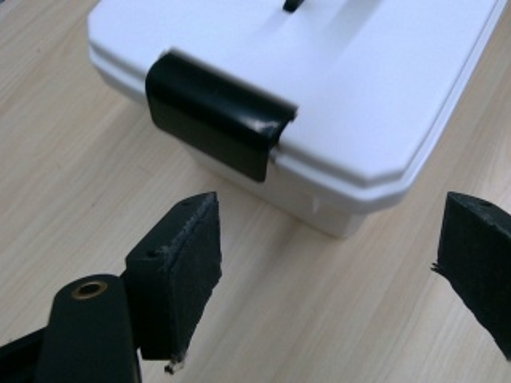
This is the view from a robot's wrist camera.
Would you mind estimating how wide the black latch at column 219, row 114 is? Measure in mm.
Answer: around 36 millimetres
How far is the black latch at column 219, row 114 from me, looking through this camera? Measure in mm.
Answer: around 145 millimetres
